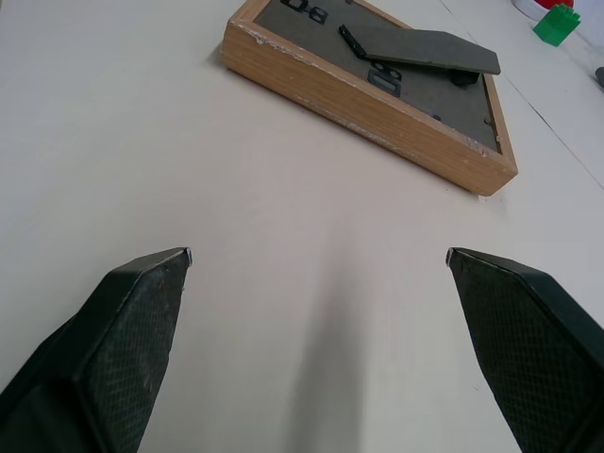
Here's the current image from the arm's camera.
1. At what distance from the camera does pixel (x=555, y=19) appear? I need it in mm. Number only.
519
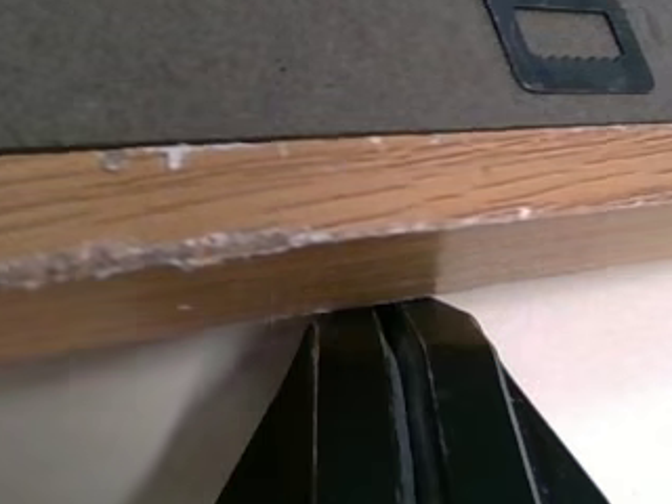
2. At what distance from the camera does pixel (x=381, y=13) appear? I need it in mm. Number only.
87
